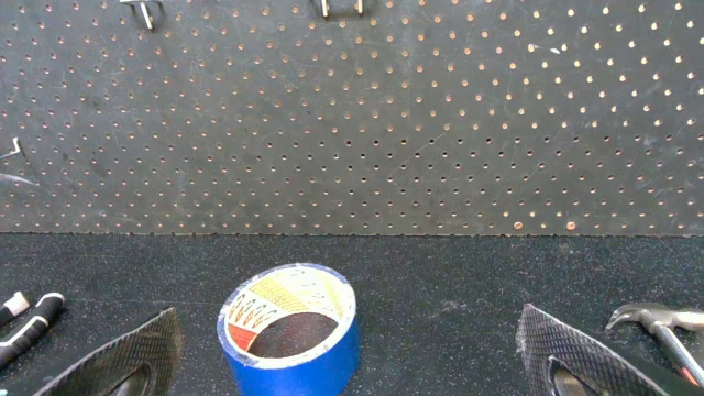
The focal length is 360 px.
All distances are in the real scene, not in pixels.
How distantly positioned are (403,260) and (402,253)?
1.1 cm

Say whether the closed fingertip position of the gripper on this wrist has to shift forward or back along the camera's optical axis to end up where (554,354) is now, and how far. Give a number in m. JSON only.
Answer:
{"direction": "back", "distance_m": 0.018}

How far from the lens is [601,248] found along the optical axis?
0.343m

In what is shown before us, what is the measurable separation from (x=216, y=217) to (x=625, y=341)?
38.1cm

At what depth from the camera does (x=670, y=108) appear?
29.6cm

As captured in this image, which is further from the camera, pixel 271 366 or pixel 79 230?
pixel 79 230

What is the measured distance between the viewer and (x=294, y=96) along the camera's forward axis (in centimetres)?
32.4

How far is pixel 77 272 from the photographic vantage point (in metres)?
0.361

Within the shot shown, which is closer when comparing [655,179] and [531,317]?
[531,317]

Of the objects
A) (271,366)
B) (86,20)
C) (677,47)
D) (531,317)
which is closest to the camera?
(531,317)

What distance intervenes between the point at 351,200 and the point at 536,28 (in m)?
0.216

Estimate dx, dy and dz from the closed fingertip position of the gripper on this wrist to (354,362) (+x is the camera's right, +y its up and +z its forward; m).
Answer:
(0.003, -0.081, 0.151)

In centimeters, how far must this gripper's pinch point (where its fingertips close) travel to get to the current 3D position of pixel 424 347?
19.1

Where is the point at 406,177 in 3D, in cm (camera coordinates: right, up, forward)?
(5.5, 2.3, 35.0)

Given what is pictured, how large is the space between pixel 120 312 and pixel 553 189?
0.408 meters

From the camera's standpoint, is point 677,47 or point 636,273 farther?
point 636,273

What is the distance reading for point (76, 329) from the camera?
11.75 inches

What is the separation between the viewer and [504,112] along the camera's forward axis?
1.019ft

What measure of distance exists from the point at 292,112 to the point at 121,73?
162mm

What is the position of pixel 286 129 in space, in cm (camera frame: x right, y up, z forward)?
(-6.0, 6.8, 33.9)

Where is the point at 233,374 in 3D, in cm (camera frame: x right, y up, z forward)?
(-7.5, -11.1, 23.0)

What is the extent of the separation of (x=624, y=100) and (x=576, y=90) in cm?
4.0

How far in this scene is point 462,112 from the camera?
1.032 ft

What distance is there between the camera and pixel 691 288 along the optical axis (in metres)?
0.296

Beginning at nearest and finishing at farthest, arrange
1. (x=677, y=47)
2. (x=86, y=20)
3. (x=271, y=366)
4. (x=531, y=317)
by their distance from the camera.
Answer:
(x=531, y=317) < (x=271, y=366) < (x=677, y=47) < (x=86, y=20)

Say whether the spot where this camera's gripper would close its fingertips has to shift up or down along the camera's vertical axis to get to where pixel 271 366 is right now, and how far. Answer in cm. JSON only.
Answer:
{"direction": "down", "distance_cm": 6.6}

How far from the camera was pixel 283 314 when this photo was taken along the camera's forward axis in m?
0.296
